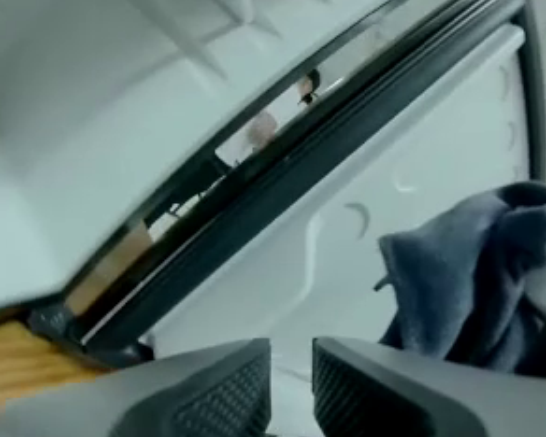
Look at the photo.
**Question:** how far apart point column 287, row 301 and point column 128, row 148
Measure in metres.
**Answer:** Looks like 0.127 metres.

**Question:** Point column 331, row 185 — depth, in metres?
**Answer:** Approximately 0.165 metres.

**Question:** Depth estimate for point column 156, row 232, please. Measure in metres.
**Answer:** Close to 0.169 metres.

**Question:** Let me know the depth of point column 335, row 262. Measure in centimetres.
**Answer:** Approximately 22.2 centimetres.

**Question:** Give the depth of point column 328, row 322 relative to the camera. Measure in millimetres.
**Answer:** The camera is 260 millimetres from point column 328, row 322.

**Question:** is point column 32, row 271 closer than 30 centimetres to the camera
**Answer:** Yes

